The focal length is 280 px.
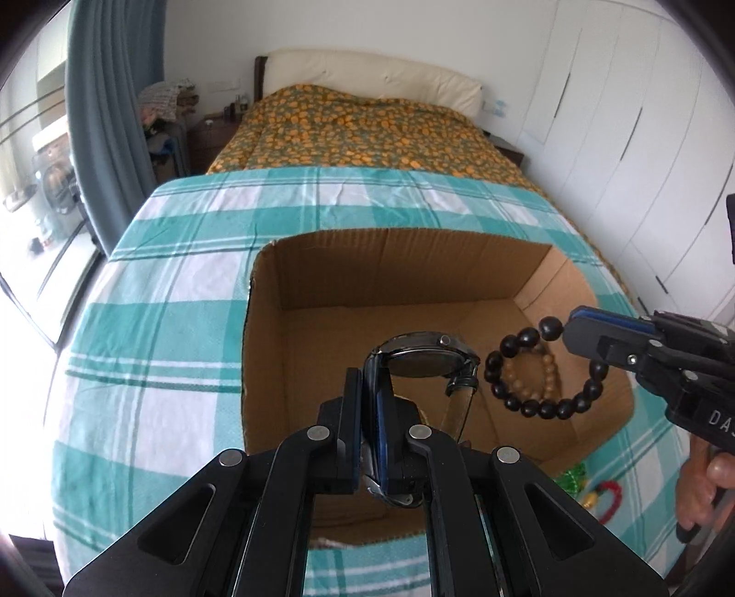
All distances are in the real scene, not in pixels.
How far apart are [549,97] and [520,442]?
2.797 metres

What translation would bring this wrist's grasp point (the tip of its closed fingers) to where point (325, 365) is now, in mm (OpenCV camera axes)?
(-33, 16, 102)

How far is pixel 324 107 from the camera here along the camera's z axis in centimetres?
143.4

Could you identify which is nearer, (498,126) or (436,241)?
(436,241)

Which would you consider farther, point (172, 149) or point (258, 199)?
point (172, 149)

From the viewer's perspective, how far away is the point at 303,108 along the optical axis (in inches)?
55.22

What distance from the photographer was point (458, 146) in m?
1.541

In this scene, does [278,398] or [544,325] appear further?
[278,398]

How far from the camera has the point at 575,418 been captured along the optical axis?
21.4cm

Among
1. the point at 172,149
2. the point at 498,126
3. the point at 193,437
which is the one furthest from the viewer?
the point at 498,126

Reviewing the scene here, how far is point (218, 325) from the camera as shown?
0.245 metres

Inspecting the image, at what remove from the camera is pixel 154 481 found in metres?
0.144

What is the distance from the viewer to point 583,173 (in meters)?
1.509

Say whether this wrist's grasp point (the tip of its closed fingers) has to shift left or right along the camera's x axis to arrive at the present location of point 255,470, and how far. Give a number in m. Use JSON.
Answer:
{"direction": "left", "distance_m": 0.031}

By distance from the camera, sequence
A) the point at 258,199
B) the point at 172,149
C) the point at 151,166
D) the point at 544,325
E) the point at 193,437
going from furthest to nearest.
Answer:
the point at 172,149 > the point at 151,166 > the point at 258,199 > the point at 193,437 > the point at 544,325

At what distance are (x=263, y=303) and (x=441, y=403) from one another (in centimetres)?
16.1

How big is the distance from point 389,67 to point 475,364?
215.9cm

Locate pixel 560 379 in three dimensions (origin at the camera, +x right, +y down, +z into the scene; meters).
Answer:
(0.209, 0.080, 0.243)

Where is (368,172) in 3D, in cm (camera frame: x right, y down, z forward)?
(0.6, -24.1, 48.1)

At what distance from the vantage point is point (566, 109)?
1.458 m

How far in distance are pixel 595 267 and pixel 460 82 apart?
202.9cm

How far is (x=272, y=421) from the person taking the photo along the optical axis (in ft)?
0.521

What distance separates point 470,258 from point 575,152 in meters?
2.321

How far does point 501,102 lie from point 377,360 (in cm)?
279.0

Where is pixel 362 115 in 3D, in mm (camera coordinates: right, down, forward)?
(-16, -1187, 1498)

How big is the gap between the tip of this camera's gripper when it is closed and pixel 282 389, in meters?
0.101

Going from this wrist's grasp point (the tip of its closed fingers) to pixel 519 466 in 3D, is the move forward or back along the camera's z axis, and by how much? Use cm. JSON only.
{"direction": "back", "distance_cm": 7.1}
